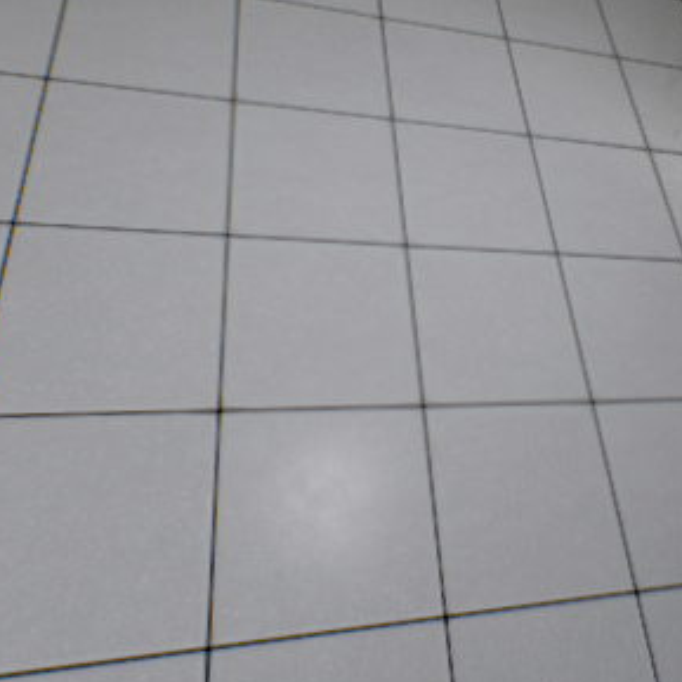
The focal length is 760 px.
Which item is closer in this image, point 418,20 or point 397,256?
point 397,256

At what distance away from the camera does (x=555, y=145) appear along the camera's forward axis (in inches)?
100

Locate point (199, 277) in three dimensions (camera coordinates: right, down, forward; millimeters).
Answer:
(-349, -180, 2090)

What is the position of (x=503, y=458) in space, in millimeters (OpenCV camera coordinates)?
(436, 302, 1998)

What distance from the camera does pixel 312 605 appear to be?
1788 millimetres

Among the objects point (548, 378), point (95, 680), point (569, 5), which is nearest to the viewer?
point (95, 680)

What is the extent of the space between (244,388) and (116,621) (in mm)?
538

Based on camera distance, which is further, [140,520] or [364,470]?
[364,470]

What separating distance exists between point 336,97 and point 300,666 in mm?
1629

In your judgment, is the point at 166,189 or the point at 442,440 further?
the point at 166,189

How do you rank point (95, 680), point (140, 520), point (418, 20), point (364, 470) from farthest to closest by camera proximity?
point (418, 20) > point (364, 470) > point (140, 520) > point (95, 680)

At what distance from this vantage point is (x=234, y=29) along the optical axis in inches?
98.8

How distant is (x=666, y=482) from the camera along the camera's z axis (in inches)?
80.3

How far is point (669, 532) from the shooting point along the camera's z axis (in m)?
1.98

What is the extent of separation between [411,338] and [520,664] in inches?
32.6

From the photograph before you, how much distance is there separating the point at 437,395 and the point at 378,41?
135 cm

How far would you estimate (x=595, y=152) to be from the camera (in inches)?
101

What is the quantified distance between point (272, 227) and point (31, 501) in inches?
34.0

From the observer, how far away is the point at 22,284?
6.59 ft

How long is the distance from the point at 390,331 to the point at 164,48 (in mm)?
1166

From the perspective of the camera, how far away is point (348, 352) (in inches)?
81.2

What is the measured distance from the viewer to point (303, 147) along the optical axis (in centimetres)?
234

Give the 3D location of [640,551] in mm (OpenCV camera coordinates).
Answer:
(784, 542, 1945)
